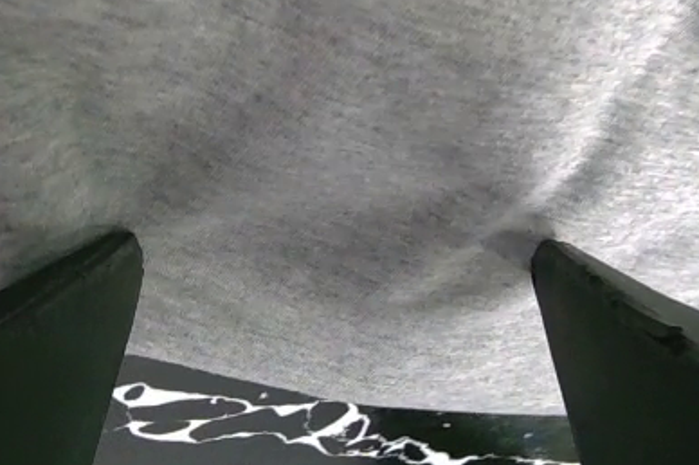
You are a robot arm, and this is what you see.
Question: My fingers vs the grey cloth near <350, 15>: how far apart, left to right, in millimetres? A rough figure will do.
Answer: right by 3

